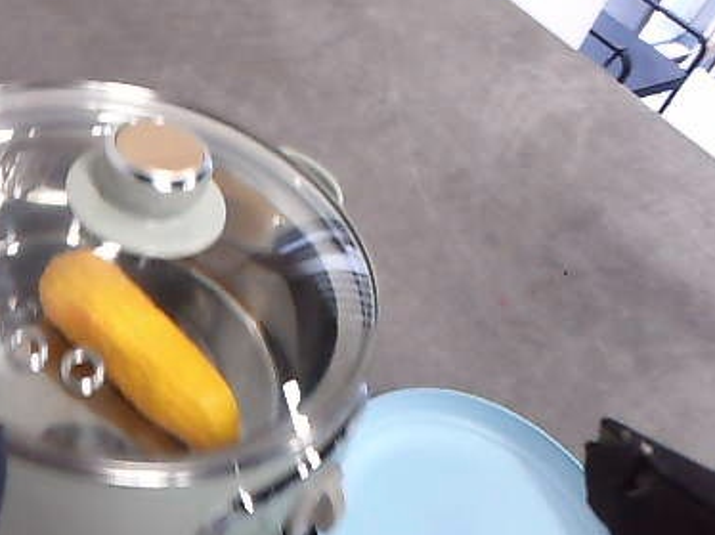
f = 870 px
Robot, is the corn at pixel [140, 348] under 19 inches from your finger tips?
Yes.
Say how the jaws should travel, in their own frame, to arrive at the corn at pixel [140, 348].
Left 3.2 inches, down 4.5 inches and forward 11.0 inches.
